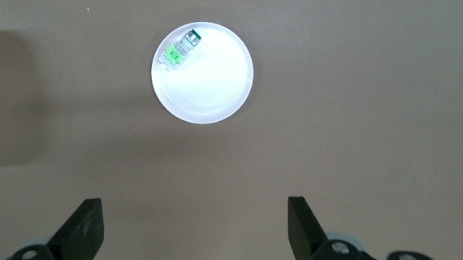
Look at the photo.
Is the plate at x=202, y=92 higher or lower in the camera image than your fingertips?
The plate at x=202, y=92 is higher in the camera image.
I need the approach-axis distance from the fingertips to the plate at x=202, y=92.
I'd say 0.426 metres.
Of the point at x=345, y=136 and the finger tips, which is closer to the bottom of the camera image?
The finger tips are nearer the bottom of the camera image than the point at x=345, y=136.
